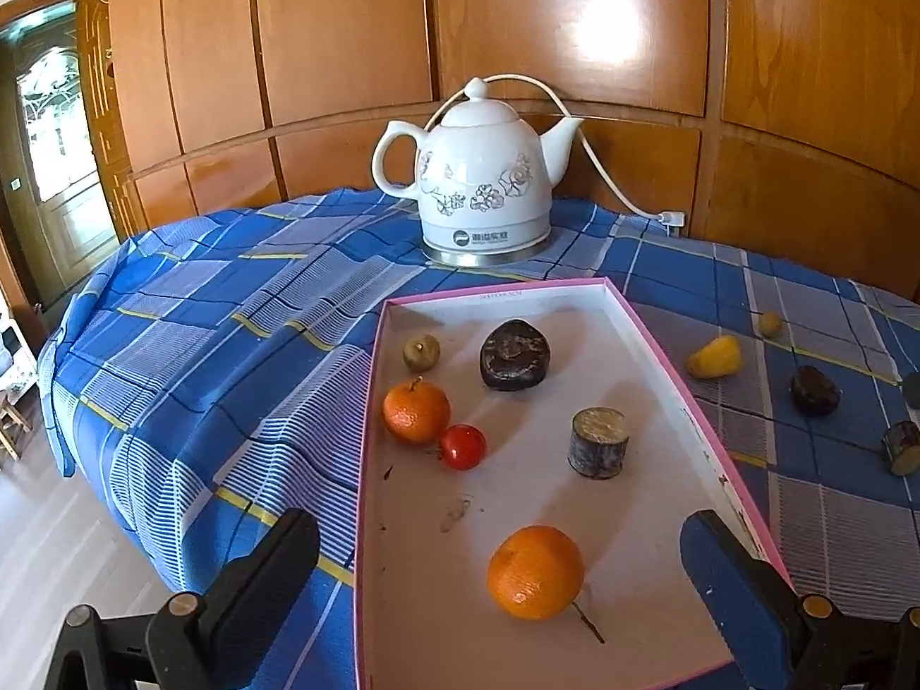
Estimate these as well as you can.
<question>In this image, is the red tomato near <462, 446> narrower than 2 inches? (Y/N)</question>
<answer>Y</answer>
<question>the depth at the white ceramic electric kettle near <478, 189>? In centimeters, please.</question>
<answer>The white ceramic electric kettle near <478, 189> sits about 39.3 centimeters away.</answer>
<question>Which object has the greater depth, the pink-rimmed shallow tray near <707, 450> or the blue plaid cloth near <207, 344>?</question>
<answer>Farther: the blue plaid cloth</answer>
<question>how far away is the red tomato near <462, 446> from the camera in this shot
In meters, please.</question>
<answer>Looks like 0.230 meters.</answer>
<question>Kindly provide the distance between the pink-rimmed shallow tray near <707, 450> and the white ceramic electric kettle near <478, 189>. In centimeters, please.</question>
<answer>Approximately 31.6 centimeters.</answer>
